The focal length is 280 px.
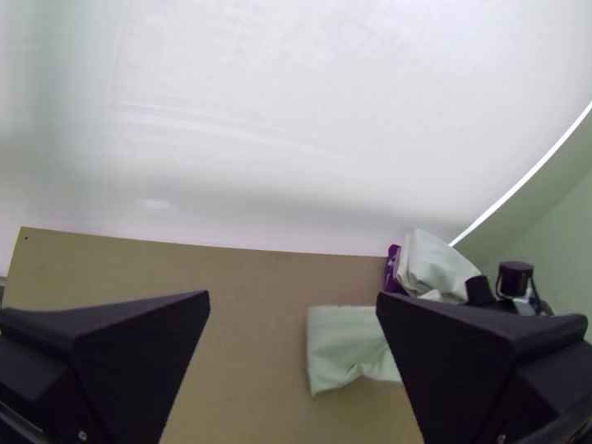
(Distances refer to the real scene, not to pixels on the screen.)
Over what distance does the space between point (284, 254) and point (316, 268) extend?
84mm

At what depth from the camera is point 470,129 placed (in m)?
0.58

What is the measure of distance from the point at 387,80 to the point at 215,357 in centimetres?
56.6

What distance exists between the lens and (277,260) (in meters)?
0.64

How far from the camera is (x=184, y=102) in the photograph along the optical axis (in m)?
0.37

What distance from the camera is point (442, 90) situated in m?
0.47

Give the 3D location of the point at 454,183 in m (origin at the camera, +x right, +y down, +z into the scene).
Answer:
(0.482, -0.118, 0.764)

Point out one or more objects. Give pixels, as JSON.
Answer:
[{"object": "t-shirt", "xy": [344, 341]}]

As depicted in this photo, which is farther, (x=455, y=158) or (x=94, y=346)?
(x=455, y=158)

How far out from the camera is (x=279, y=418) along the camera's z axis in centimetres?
41.0

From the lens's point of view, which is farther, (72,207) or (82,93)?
(72,207)

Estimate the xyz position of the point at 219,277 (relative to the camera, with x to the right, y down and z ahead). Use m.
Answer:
(-0.151, 0.110, 0.543)

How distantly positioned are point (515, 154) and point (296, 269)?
32.04 inches

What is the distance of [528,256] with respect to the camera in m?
1.36

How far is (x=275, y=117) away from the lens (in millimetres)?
447

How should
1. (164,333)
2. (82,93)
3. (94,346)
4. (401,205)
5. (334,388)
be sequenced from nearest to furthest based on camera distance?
(94,346) → (164,333) → (82,93) → (334,388) → (401,205)

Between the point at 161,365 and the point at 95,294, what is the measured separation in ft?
1.51

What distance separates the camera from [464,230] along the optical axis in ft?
3.57
